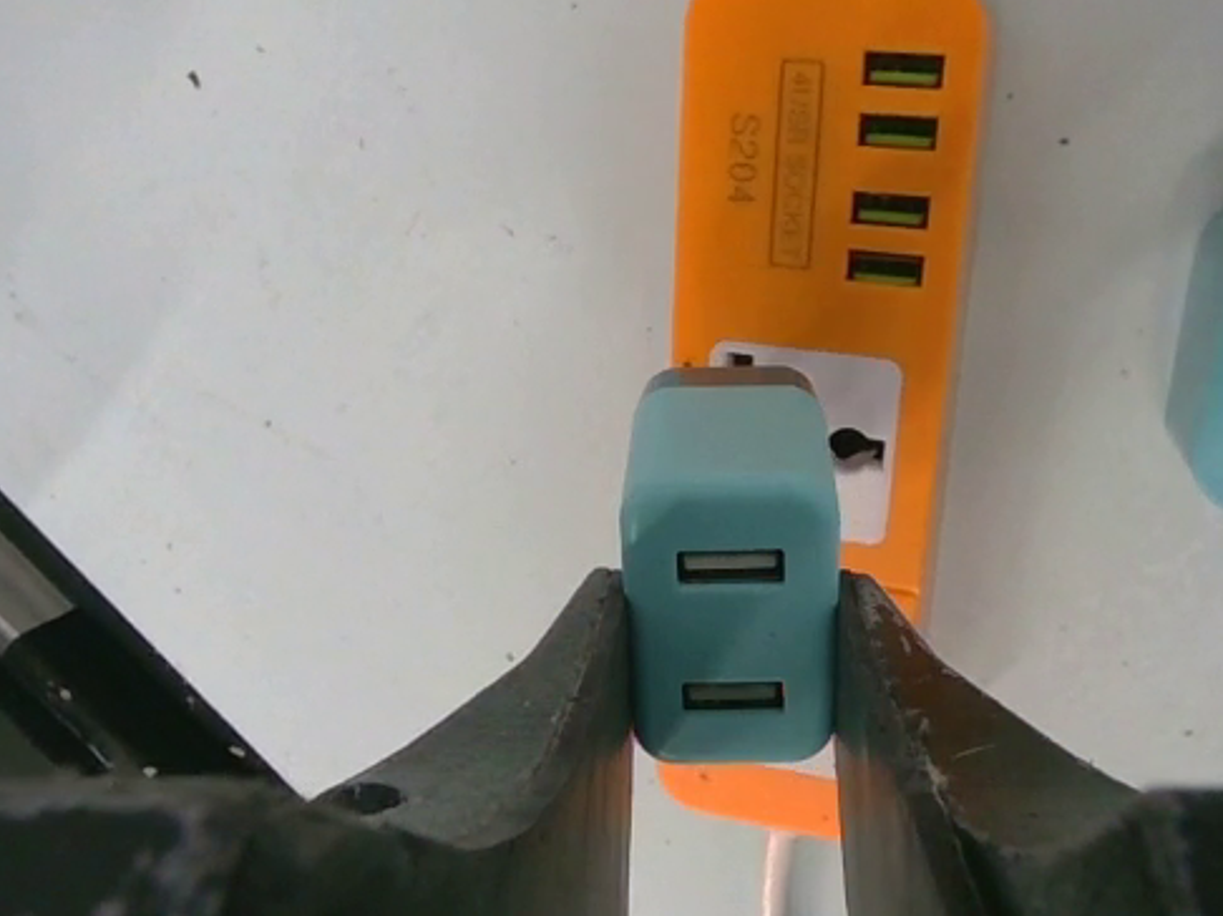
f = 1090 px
### In a list sorted by increasing x-coordinate, would an object exactly at the image centre come after or before the orange power strip?
before

### Suppose the image is mirrored across its horizontal midline. Is the orange power strip then right or left of centre?
right

### If the screen darkens row by row starting at the bottom, which of the plug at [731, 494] or the orange power strip goes dark first?
the plug

